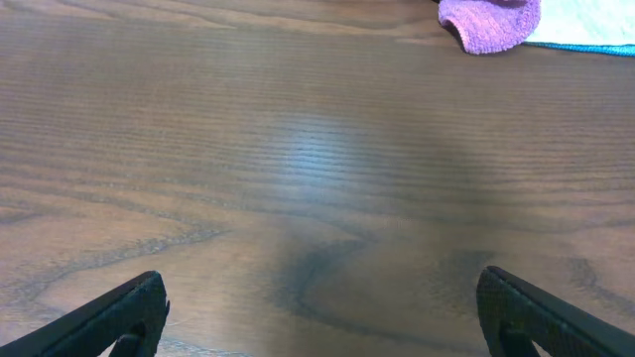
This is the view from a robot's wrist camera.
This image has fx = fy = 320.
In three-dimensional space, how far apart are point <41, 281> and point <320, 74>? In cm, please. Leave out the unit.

22.2

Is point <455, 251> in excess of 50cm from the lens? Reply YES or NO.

NO

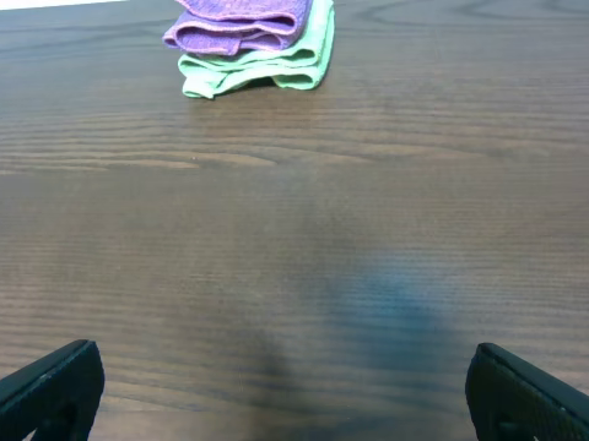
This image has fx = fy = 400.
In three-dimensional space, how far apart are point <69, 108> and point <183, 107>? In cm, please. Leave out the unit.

11.9

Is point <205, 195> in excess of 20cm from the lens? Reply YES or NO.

YES

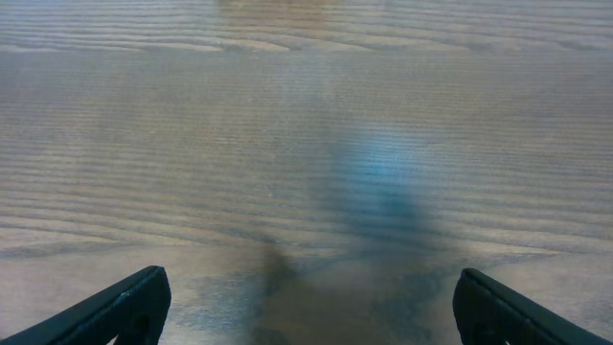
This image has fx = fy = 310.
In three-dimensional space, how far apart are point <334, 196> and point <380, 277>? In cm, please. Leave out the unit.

5.7

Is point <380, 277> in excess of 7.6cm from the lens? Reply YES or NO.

YES

